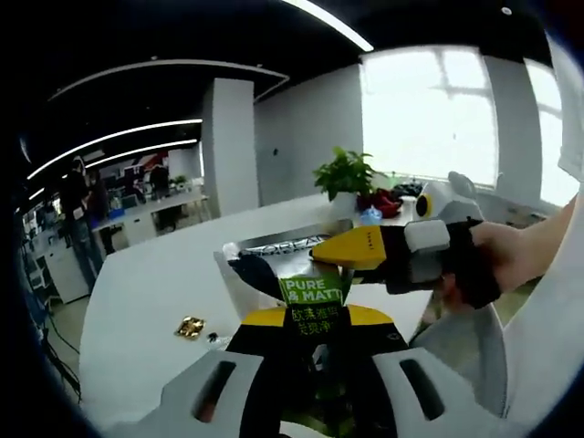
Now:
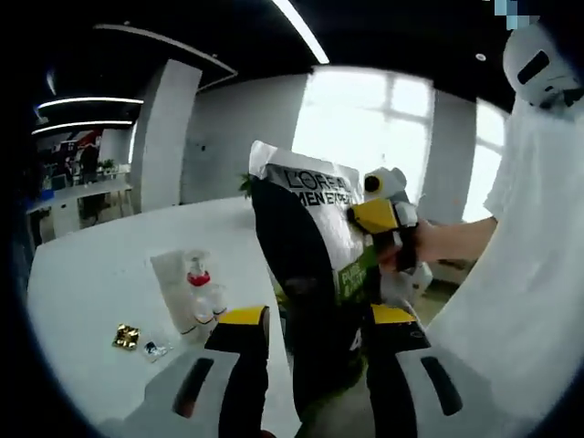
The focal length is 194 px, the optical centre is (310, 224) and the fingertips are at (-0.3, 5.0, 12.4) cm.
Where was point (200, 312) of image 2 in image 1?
[264, 304]
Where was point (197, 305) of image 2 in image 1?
[261, 297]
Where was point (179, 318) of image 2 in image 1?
[242, 310]
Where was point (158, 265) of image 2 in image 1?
[222, 262]
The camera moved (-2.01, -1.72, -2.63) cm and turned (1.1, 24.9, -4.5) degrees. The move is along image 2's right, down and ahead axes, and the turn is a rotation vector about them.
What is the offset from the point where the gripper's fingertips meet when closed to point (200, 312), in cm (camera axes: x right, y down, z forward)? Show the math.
Match in image 1: (264, 304)
Lens distortion: too large to triangulate
Depth ≈ 23.9 cm
Right of the camera ≈ -16.8 cm
Down from the camera ≈ 13.4 cm
Offset = (right, down, depth) - fingertips = (-16.8, 13.4, 23.9) - (-0.3, 5.0, 12.4) = (-16.5, 8.4, 11.5) cm
Between the fingers? no
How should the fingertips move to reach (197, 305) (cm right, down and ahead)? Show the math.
Match in image 1: (261, 297)
Lens distortion: too large to triangulate
Depth ≈ 23.7 cm
Right of the camera ≈ -17.0 cm
Down from the camera ≈ 12.1 cm
Offset = (right, down, depth) - fingertips = (-17.0, 12.1, 23.7) - (-0.3, 5.0, 12.4) = (-16.7, 7.1, 11.3) cm
Between the fingers? no
